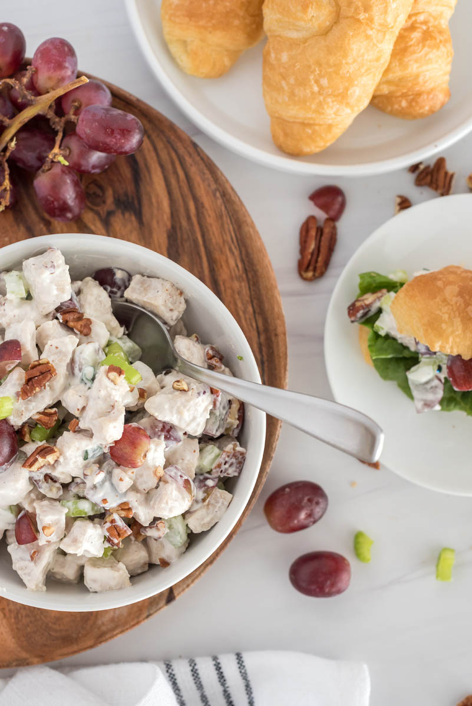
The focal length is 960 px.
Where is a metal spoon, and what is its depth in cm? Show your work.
Location: (256, 395)
Opposite edges: (114, 314), (379, 449)
Size in pixels = sqrt((379 - 114)^2 + (449 - 314)^2) = 297 px
Physical size: about 11.3 cm
Distance from the camera = focal length * physical size / size in pixels = 960 * 11.3 / 297 = 36.5 cm
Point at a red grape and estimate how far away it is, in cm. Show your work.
Location: (109, 130)
Opposite edges: (78, 120), (142, 140)
Size in pixels = sqrt((142 - 78)^2 + (140 - 120)^2) = 67 px
Physical size: about 2.7 cm
Distance from the camera = focal length * physical size / size in pixels = 960 * 2.7 / 67 = 38.7 cm
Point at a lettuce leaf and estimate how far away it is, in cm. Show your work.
Location: (392, 359)
Opposite edges: (371, 330), (412, 399)
Size in pixels = sqrt((412 - 371)^2 + (399 - 330)^2) = 80 px
Physical size: about 3.8 cm
Distance from the camera = focal length * physical size / size in pixels = 960 * 3.8 / 80 = 45.6 cm
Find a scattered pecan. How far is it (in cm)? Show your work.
Location: (316, 247)
Opposite edges: (309, 279), (326, 218)
Size in pixels = sqrt((326 - 309)^2 + (279 - 218)^2) = 63 px
Physical size: about 3.2 cm
Distance from the camera = focal length * physical size / size in pixels = 960 * 3.2 / 63 = 48.8 cm
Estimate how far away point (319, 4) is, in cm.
41.9
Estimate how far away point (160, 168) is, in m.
0.430
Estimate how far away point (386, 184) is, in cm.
49.1
